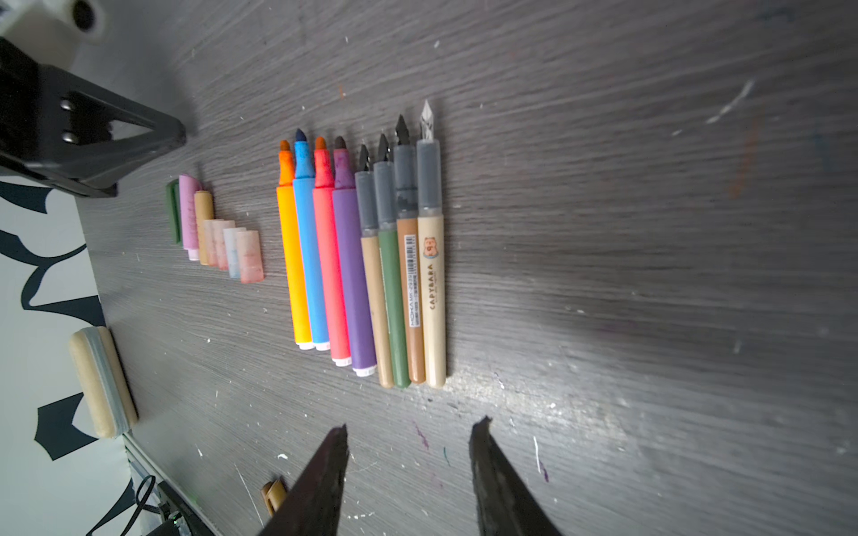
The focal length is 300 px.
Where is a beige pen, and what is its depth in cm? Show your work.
Location: (430, 211)
Opposite edges: (428, 103), (433, 386)
Apparent size = √((433 - 428)² + (386 - 103)²) = 283 px
Actual size ≈ 12.2 cm
Distance = focal length × actual size / apparent size = 300 × 12.2 / 283 = 12.9 cm
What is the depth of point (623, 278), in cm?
10.7
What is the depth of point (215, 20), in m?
0.208
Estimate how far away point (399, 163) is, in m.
0.135
